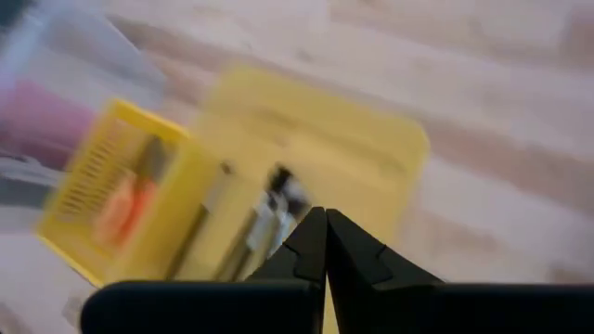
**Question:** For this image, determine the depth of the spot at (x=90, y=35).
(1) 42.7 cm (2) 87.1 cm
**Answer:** (1) 42.7 cm

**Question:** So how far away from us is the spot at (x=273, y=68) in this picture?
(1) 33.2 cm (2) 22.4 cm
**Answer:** (1) 33.2 cm

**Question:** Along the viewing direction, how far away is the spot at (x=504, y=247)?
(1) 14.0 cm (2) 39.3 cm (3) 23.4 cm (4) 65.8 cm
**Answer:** (3) 23.4 cm

